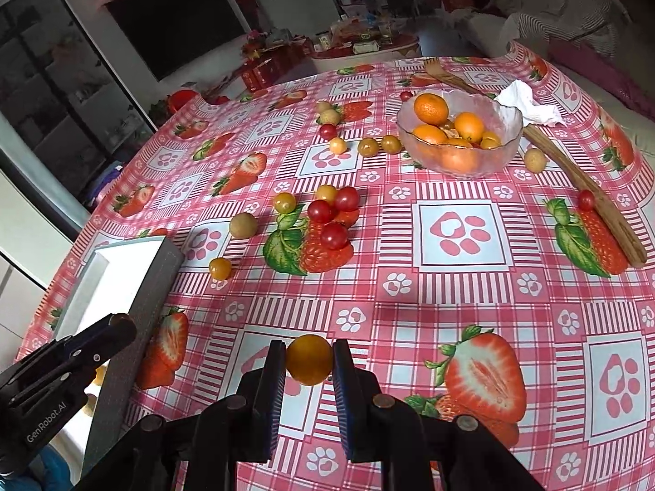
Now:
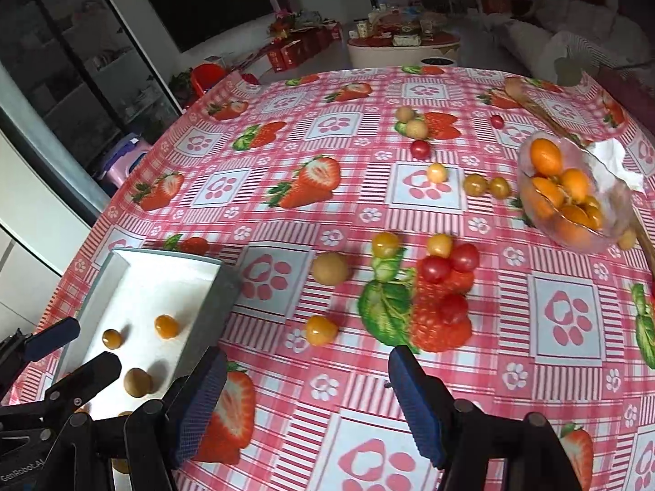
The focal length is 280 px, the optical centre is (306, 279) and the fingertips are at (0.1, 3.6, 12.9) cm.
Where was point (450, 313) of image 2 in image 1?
[329, 240]
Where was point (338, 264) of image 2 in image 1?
[247, 222]
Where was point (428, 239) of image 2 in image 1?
[318, 192]
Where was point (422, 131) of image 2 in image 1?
[332, 117]
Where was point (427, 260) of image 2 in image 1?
[311, 205]
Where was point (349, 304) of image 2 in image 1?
[257, 250]
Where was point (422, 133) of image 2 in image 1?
[332, 119]
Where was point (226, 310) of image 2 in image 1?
[171, 271]
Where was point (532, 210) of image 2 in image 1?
[418, 154]
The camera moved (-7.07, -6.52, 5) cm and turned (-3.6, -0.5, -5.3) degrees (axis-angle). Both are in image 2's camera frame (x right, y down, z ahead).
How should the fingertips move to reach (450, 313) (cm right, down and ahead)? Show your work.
Same point in image 1: (329, 240)
Lens distortion: too large to triangulate
Depth ≈ 16.1 cm
Right of the camera ≈ 9.2 cm
Down from the camera ≈ 2.2 cm
From the fingertips = (right, down, depth) − fingertips = (9.2, 2.2, 16.1) − (0.1, 3.6, 12.9) = (9.1, -1.4, 3.2) cm
Would the fingertips close on that exact spot? no
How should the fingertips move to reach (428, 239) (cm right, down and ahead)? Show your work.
Same point in image 1: (318, 192)
Lens distortion: too large to triangulate
Depth ≈ 20.8 cm
Right of the camera ≈ 9.8 cm
Down from the camera ≈ -3.2 cm
From the fingertips = (right, down, depth) − fingertips = (9.8, -3.2, 20.8) − (0.1, 3.6, 12.9) = (9.7, -6.8, 7.9) cm
Would the fingertips close on that exact spot? no
